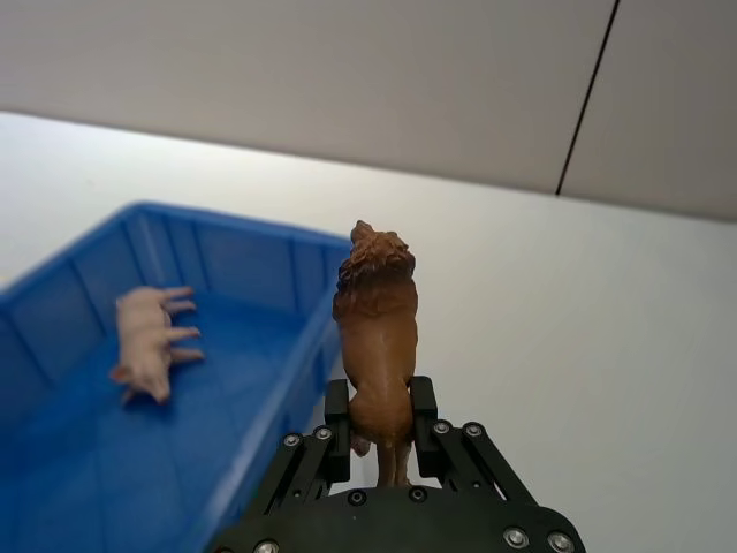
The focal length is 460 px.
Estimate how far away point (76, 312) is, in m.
0.285
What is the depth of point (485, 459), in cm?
13.4
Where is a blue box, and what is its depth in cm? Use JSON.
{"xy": [230, 258], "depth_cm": 32.5}
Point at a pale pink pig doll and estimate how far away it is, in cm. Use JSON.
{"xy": [150, 345], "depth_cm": 28.1}
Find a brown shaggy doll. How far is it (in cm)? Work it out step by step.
Pixel: (375, 324)
Edges: (342, 353), (416, 353)
Size in the image = 416 - 342 = 74 px
Actual size ~ 2.8 cm
Distance from the camera = focal length * actual size / size in the image = 460 * 2.8 / 74 = 17.4 cm
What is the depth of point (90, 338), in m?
0.300
